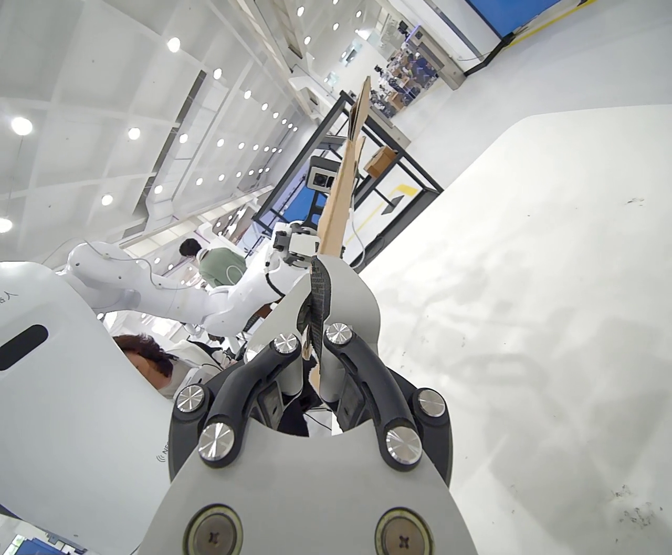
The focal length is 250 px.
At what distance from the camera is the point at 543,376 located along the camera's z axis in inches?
7.96

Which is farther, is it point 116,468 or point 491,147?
point 491,147

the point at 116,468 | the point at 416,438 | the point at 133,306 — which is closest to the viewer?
the point at 416,438

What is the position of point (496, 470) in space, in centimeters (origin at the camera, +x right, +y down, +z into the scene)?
(13.9, 16.2, 18.7)

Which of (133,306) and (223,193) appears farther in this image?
(223,193)

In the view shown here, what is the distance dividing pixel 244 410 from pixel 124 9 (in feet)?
13.186

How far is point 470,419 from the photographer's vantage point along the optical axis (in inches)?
9.15

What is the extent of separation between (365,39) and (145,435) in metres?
6.841

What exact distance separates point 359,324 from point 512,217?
0.376 metres

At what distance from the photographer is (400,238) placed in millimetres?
647

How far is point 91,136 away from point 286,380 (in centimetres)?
427.1

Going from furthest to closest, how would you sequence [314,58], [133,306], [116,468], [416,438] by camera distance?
[314,58] > [133,306] > [116,468] > [416,438]

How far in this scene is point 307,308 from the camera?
11.4 centimetres

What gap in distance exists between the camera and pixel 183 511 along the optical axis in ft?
0.151

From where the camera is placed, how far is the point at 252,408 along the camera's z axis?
0.230ft

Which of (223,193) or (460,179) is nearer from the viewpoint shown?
(460,179)

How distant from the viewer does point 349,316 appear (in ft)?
0.317

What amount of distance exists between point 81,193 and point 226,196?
289.0 cm

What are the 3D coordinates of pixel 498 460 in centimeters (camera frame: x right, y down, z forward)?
(14.3, 15.6, 19.1)

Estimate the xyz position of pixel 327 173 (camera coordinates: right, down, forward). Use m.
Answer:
(0.004, -0.121, 0.319)

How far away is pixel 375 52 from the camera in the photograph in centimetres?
499.1

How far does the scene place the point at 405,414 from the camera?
2.51 inches

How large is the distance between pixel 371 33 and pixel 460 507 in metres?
6.900
